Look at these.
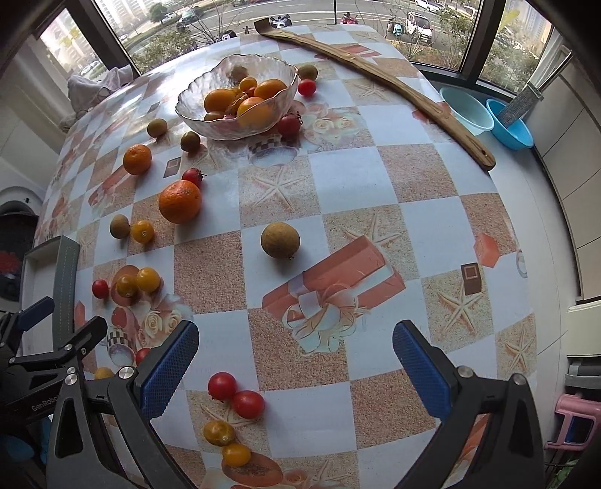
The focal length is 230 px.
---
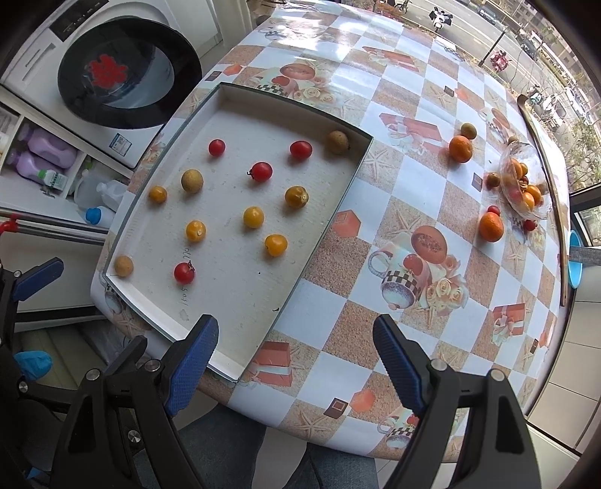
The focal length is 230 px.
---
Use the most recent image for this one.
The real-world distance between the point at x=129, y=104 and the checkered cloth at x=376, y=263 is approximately 91.1 cm.
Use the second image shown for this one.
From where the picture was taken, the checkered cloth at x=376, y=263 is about 23.7 cm away.
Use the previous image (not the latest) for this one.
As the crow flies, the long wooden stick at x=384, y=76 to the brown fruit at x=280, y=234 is 24.2 cm.
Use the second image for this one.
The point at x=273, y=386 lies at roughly 22.7 cm from the camera.
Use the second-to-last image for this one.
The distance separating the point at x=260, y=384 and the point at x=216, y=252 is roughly 10.9 cm.
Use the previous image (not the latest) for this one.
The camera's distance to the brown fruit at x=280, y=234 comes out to 15.7 cm.
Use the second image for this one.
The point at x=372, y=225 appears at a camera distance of 24.0 cm.
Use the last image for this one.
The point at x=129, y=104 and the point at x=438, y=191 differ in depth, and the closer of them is the point at x=438, y=191.
